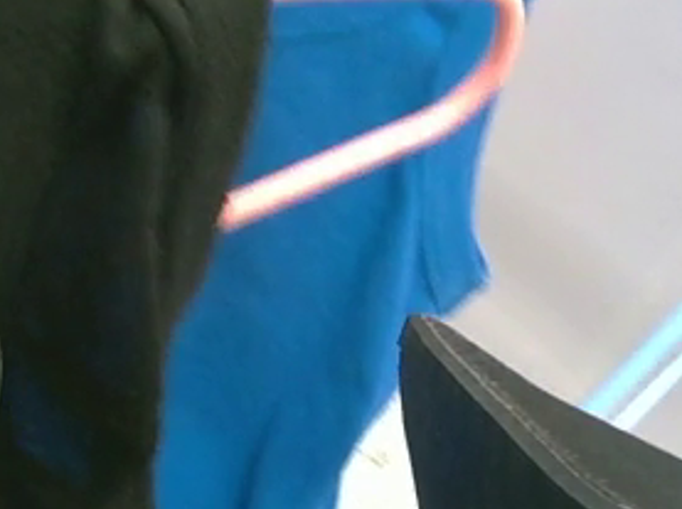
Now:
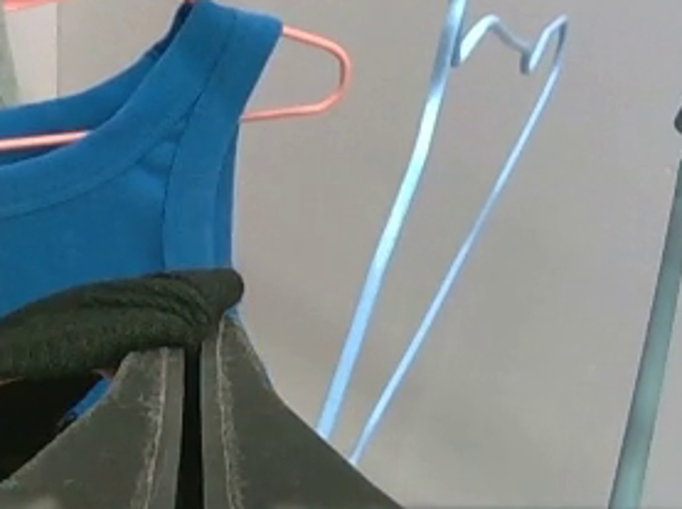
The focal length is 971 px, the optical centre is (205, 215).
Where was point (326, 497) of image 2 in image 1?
on the gripper
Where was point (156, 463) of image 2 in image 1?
on the gripper
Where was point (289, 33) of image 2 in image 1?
out of view
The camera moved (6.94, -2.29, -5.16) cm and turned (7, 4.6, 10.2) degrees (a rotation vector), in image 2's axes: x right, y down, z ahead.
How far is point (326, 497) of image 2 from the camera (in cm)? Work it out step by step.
In image 1: it moves with the camera, so can't triangulate
Depth by eye ≈ 8.0 cm
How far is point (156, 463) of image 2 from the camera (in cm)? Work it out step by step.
In image 1: it moves with the camera, so can't triangulate
Depth by eye ≈ 8.8 cm
